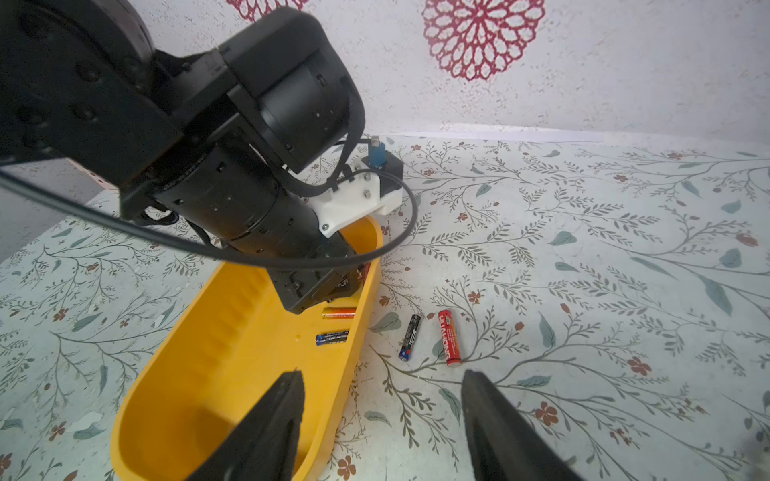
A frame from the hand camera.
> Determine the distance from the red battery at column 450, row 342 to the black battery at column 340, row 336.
Roughly 10.7 cm.
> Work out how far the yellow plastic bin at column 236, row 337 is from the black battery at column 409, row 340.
Roughly 18.6 cm.
